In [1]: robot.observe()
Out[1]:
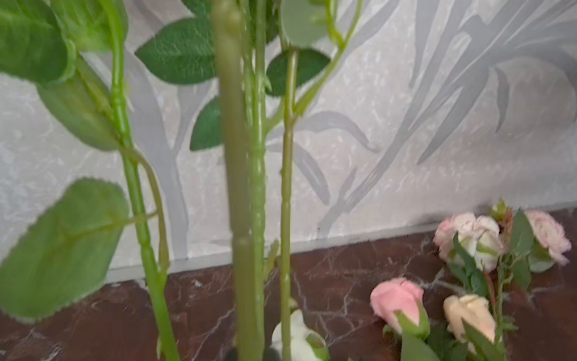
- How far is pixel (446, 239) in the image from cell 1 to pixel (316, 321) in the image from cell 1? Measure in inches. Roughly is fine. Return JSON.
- {"estimate_in": 8}
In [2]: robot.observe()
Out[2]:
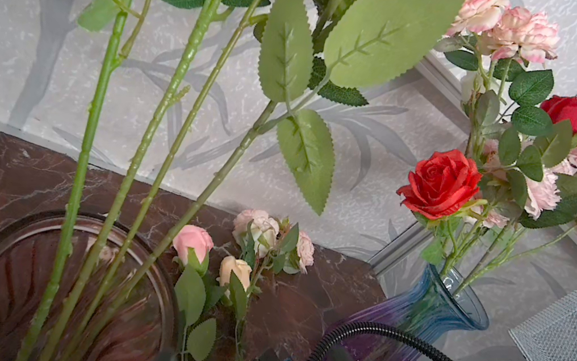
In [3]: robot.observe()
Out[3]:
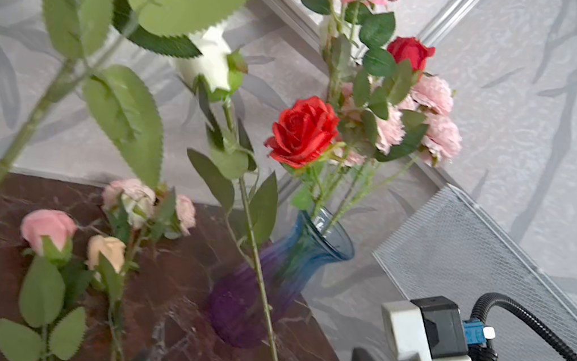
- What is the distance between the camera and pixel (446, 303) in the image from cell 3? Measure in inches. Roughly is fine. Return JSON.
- {"estimate_in": 11}
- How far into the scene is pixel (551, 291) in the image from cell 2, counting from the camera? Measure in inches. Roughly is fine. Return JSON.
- {"estimate_in": 29}
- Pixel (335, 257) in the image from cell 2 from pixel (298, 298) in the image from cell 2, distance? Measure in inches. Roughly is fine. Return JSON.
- {"estimate_in": 8}
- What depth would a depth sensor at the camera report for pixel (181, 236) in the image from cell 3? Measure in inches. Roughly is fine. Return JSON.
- {"estimate_in": 26}
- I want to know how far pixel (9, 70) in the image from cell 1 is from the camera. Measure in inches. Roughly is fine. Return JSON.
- {"estimate_in": 4}
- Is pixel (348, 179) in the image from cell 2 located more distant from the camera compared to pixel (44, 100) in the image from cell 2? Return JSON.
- {"estimate": true}
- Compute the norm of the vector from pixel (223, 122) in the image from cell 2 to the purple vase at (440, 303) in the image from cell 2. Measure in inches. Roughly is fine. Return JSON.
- {"estimate_in": 15}
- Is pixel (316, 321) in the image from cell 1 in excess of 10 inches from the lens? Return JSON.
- {"estimate": true}
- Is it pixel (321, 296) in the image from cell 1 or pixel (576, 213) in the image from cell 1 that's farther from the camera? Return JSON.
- {"estimate": "pixel (576, 213) in the image from cell 1"}
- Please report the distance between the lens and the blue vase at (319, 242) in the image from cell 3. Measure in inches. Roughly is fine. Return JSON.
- {"estimate_in": 20}
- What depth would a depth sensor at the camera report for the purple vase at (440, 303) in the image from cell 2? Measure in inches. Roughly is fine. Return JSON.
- {"estimate_in": 20}
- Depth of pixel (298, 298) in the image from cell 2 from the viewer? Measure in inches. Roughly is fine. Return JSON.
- {"estimate_in": 26}
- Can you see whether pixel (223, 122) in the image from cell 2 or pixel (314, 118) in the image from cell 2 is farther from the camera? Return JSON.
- {"estimate": "pixel (223, 122) in the image from cell 2"}
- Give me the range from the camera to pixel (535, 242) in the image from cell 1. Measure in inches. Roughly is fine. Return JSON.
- {"estimate_in": 20}
